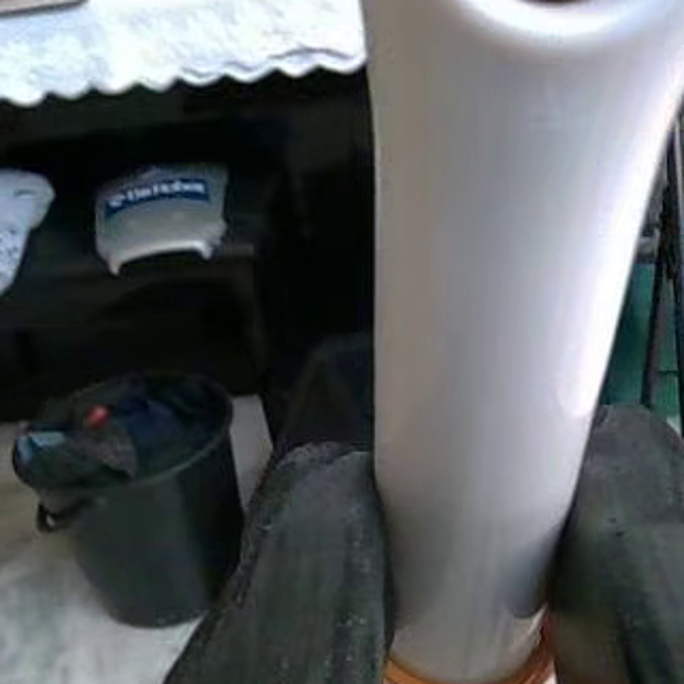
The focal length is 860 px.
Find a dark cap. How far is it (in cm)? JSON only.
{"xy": [165, 216], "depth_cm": 107.0}
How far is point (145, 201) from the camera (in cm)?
109.4
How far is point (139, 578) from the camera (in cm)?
107.0
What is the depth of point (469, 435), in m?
0.074
